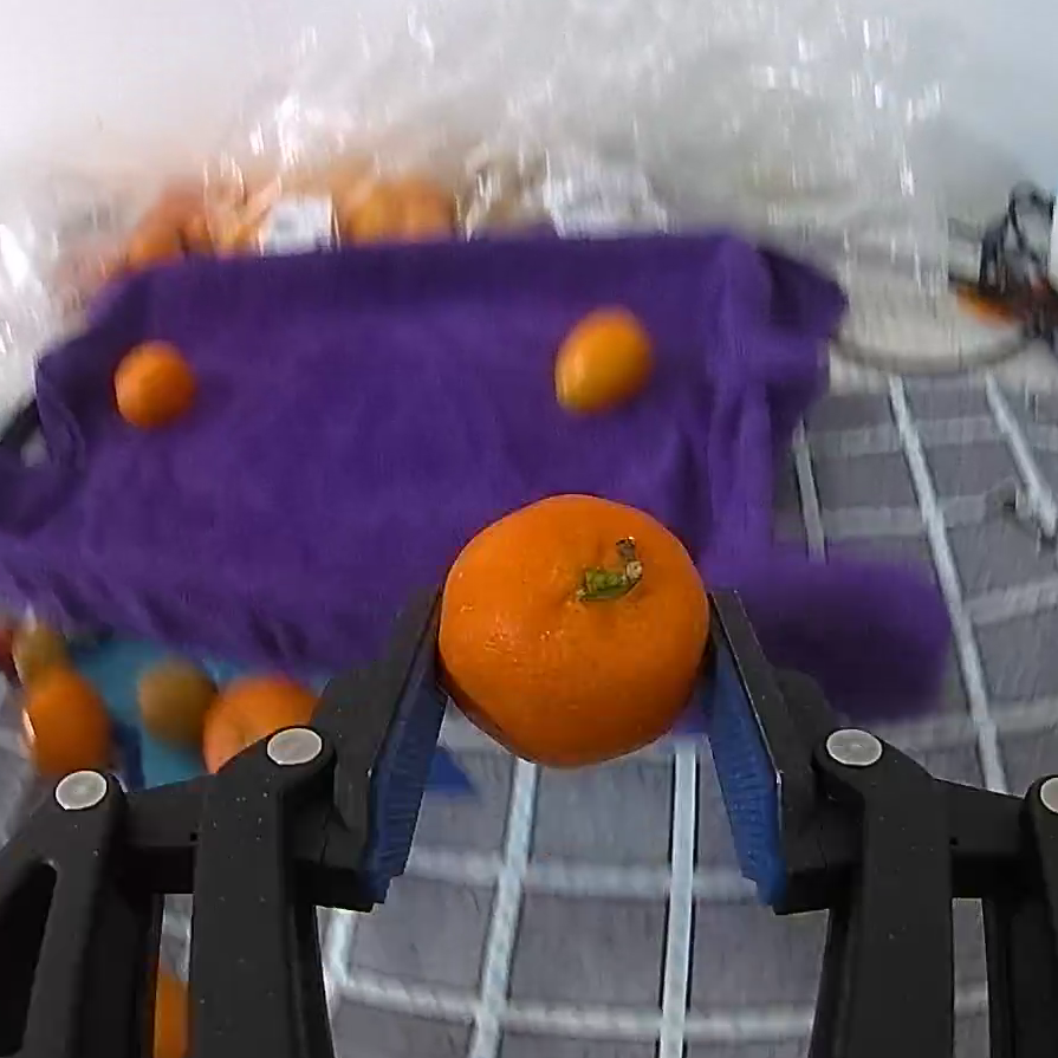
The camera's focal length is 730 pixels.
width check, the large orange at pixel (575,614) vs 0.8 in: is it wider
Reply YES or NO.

YES

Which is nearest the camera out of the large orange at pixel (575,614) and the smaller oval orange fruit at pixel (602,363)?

The large orange is closest.

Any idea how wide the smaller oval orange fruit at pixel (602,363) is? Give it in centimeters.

Best guess: 4 cm.

